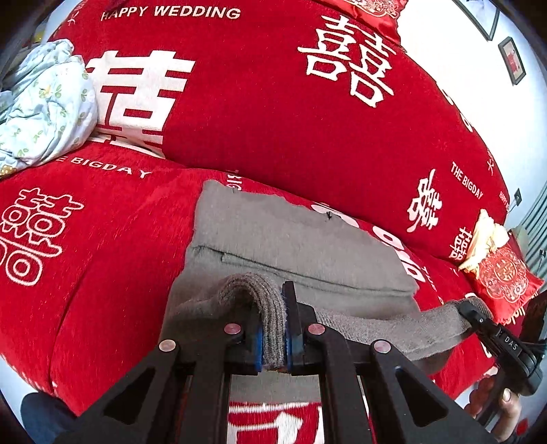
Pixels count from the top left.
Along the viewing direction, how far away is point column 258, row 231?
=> 0.303 m
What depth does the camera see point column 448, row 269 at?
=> 0.598 m
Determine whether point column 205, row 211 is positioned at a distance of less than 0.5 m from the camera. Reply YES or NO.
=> YES
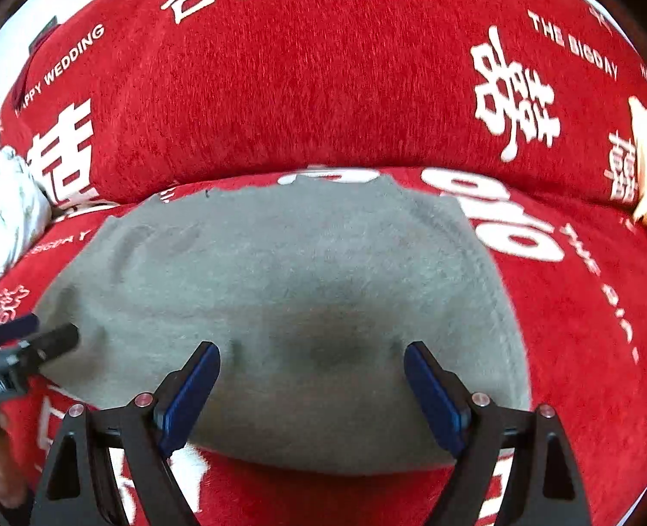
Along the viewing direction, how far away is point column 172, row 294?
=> 0.163 m
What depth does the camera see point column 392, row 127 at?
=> 0.304 m
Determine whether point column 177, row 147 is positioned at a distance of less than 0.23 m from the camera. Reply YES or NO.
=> NO
